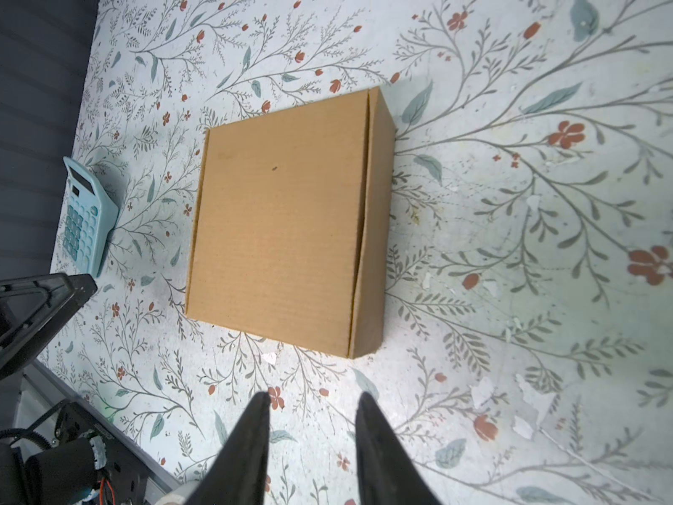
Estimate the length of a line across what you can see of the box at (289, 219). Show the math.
True span ≈ 14.8 cm
Opposite edges: (282, 341), (297, 107)
Span in the image = √((297 − 282)² + (341 − 107)²) = 234 px
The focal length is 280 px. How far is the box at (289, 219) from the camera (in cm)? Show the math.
Distance from the camera = focal length × true span / span in the image = 280 × 14.8 / 234 = 17.7 cm
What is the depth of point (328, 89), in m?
0.252
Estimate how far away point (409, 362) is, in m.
0.193
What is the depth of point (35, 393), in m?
0.483
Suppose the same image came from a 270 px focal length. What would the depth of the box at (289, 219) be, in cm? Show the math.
Distance from the camera = focal length × true span / span in the image = 270 × 14.8 / 234 = 17.1 cm
